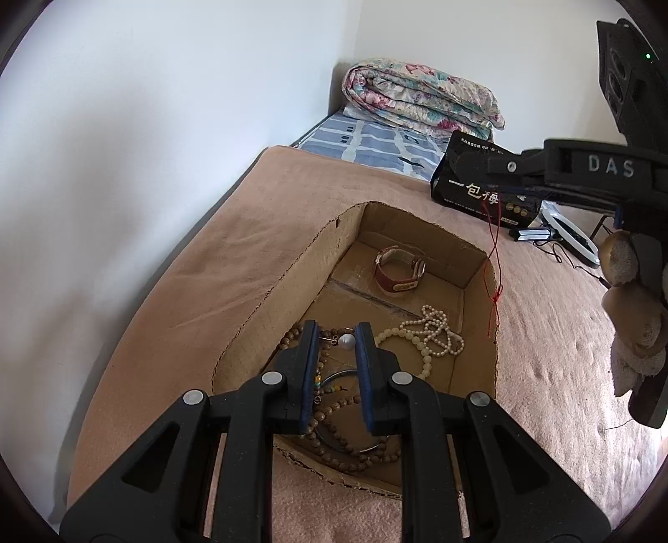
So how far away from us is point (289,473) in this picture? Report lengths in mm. 139 millimetres
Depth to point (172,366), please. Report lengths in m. 0.177 metres
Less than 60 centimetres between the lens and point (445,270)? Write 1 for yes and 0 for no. 1
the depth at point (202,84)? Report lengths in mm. 231 millimetres
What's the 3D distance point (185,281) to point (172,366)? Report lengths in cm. 9.8 centimetres
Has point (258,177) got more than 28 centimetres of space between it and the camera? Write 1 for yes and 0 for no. 1
